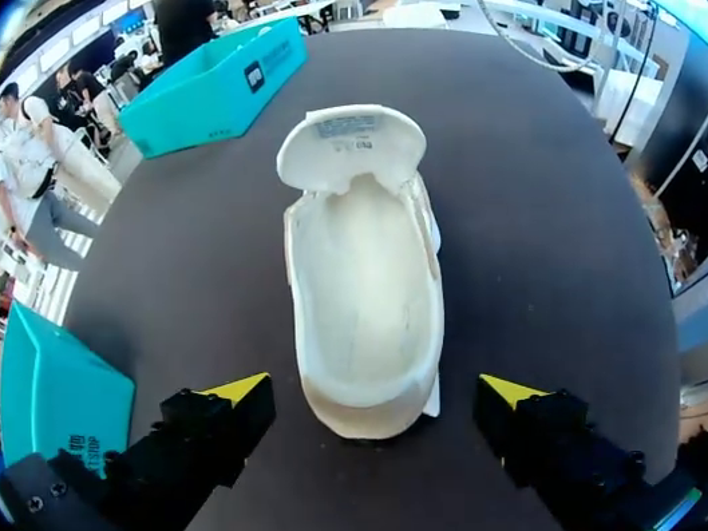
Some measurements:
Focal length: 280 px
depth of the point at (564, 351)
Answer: From where the picture was taken, the point at (564, 351) is about 19 centimeters away.
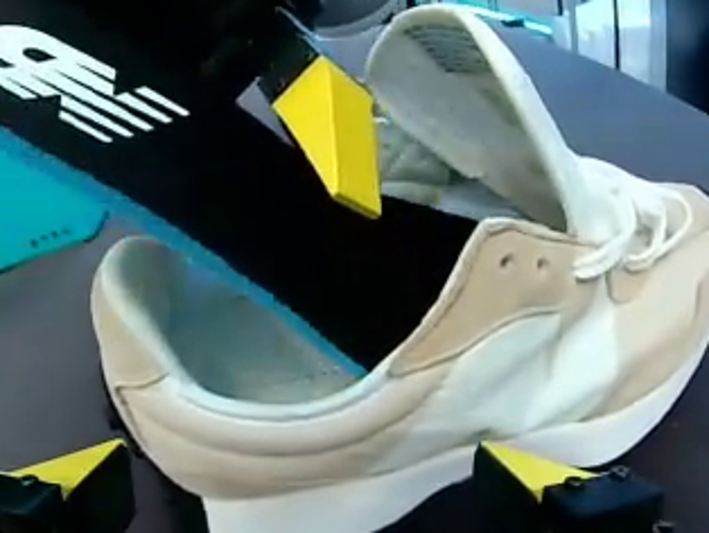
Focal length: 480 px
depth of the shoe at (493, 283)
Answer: From where the picture was taken, the shoe at (493, 283) is about 11 centimeters away.
